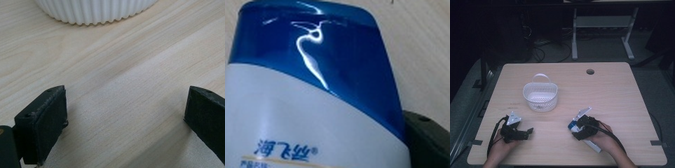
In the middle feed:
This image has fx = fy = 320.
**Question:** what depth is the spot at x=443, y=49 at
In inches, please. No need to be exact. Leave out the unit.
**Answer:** 5

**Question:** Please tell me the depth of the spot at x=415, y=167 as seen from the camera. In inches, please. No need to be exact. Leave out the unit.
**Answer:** 3

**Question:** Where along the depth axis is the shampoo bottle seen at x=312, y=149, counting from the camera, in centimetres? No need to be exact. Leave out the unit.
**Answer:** 6

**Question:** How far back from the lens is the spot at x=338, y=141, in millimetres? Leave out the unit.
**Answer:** 67

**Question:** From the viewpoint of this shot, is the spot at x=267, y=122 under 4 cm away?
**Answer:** no

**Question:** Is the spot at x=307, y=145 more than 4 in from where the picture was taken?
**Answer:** no

